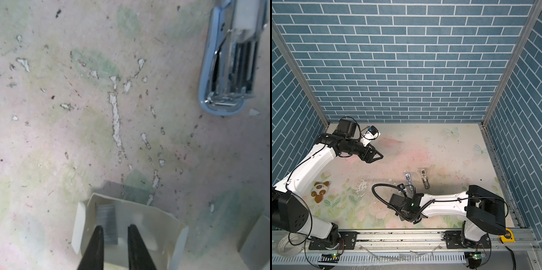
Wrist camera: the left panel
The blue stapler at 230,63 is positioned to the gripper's right.
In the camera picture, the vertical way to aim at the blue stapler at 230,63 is up.
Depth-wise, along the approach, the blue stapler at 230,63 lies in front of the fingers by 1.4in.
